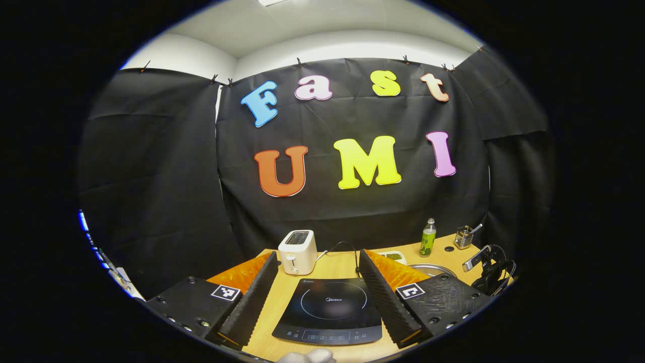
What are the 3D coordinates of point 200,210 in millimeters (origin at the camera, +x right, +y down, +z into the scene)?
(-632, 159, 662)

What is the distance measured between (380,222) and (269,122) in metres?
0.862

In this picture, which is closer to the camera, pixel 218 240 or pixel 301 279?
pixel 301 279

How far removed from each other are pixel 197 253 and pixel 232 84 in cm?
124.6

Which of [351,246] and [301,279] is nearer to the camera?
[301,279]

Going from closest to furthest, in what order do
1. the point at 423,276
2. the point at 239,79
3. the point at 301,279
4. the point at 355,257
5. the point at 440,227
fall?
the point at 423,276, the point at 301,279, the point at 355,257, the point at 440,227, the point at 239,79

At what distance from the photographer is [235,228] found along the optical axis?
2.779 feet

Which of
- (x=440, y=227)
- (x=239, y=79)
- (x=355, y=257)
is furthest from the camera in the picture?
(x=239, y=79)

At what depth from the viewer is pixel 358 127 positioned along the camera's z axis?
30.45 inches

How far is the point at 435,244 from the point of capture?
0.581m

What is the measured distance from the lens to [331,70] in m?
0.760

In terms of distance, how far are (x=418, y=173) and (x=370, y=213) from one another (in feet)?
1.191

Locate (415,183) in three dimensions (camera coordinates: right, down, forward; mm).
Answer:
(506, -3, 757)

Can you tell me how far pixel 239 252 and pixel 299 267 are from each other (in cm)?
53.5

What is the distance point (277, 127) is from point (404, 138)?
69.3 cm

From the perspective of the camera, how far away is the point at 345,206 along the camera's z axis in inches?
31.32

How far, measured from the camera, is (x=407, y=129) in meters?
0.749

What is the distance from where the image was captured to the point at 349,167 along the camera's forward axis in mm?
786

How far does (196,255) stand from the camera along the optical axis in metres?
0.559

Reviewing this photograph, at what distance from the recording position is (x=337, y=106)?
0.772 metres

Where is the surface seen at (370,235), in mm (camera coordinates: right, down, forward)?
(259, 310, 791)

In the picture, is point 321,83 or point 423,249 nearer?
point 423,249

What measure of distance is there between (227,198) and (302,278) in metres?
0.658
